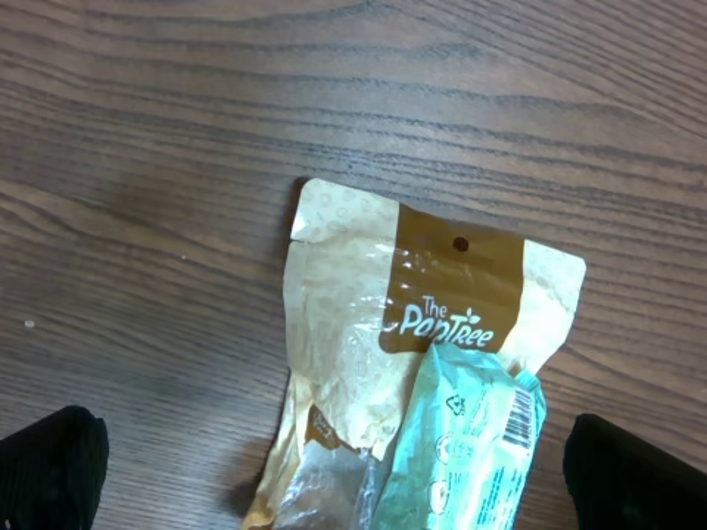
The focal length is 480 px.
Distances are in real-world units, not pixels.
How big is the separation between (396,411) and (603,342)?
0.437 feet

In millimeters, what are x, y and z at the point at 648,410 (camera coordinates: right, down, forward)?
(169, 83, 280)

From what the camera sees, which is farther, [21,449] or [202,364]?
[202,364]

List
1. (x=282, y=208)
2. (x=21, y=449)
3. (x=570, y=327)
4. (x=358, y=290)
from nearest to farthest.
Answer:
(x=21, y=449) → (x=358, y=290) → (x=282, y=208) → (x=570, y=327)

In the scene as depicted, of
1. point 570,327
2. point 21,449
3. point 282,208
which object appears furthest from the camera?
point 570,327

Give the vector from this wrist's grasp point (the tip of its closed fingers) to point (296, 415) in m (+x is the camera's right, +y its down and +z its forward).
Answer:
(-0.022, 0.039, 0.136)

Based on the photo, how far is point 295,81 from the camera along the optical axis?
0.685 ft

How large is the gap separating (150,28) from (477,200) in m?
0.164

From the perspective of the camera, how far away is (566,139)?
23.7 centimetres

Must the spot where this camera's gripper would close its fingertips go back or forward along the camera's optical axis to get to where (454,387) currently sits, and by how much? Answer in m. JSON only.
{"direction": "forward", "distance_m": 0.102}

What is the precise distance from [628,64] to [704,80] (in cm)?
4.3

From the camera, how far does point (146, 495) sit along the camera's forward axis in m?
0.237

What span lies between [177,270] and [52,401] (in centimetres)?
8.8

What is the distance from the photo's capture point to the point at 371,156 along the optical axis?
22.1cm

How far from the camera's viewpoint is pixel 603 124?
0.238 metres

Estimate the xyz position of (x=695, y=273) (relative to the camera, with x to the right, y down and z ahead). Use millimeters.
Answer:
(185, 4, 266)

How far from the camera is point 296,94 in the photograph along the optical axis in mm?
210

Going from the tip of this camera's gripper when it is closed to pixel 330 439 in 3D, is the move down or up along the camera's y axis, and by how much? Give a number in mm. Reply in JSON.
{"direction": "down", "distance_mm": 46}

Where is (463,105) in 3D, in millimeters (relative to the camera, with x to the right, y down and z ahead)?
(51, -74, 224)

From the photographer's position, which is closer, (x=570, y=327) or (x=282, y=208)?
(x=282, y=208)

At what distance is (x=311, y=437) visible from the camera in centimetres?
22.6

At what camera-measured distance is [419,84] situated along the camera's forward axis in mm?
219

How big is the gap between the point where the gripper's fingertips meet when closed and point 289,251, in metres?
0.115

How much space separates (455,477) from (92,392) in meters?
0.171

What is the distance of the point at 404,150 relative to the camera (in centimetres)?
22.4

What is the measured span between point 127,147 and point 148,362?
0.100 metres
